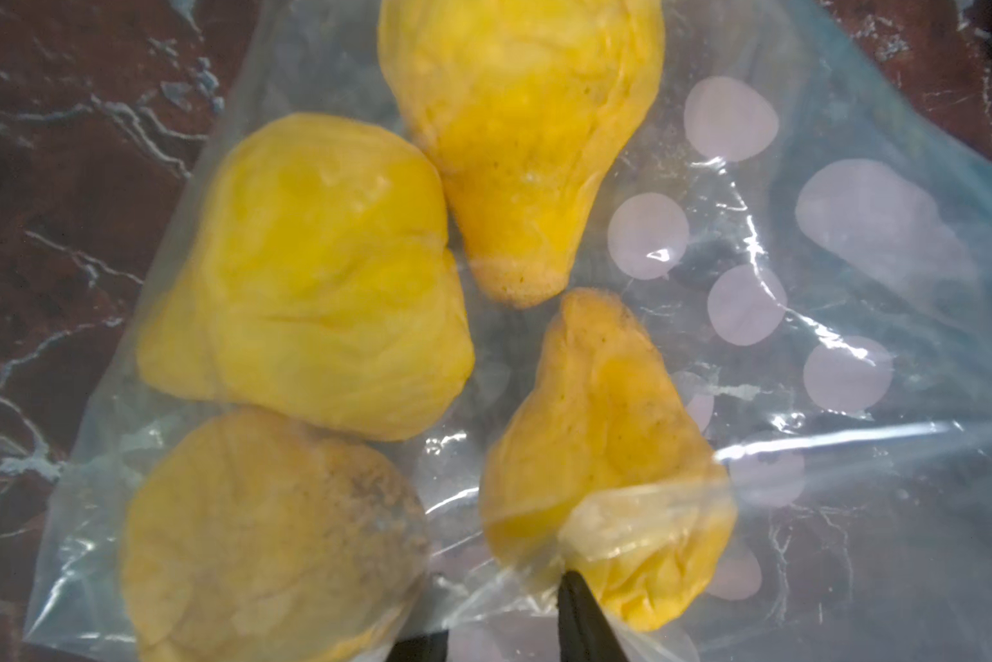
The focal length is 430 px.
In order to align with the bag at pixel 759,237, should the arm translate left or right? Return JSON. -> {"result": "right"}
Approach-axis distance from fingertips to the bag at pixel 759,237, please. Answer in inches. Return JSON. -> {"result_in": 3.6}
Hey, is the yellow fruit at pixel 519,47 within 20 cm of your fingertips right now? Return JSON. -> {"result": true}
